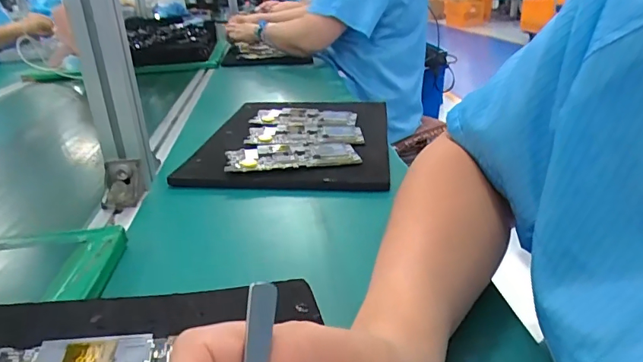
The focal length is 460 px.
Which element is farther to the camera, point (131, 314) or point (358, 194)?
point (358, 194)

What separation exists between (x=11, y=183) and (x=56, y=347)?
139.0cm

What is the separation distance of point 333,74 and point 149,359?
1.024m

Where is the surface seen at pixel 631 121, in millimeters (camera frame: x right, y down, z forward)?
(143, -27, 211)

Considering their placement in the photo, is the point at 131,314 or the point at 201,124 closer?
the point at 131,314

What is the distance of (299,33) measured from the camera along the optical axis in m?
1.173

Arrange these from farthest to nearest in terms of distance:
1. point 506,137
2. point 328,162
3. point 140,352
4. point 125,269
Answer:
point 328,162, point 125,269, point 506,137, point 140,352

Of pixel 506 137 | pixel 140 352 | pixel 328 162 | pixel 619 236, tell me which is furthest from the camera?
pixel 328 162

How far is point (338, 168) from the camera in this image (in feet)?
1.704

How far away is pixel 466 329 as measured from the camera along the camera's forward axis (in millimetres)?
286

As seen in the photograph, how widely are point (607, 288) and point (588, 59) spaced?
0.369 feet

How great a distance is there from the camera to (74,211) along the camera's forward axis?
4.839ft

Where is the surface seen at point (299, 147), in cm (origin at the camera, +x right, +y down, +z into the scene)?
(-2.8, -4.1, 57.3)

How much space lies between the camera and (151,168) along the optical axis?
0.537 meters

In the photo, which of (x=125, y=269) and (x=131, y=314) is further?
(x=125, y=269)

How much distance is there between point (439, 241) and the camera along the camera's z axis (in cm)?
30.4

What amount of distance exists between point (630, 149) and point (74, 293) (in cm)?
36.1

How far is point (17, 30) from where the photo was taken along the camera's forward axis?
5.177ft

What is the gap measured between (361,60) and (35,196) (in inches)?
42.66

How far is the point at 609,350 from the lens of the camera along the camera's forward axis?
0.211 m

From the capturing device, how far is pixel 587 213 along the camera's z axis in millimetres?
233

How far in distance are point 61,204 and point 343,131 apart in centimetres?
117.5

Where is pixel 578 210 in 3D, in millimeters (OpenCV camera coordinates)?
(133, 15, 238)
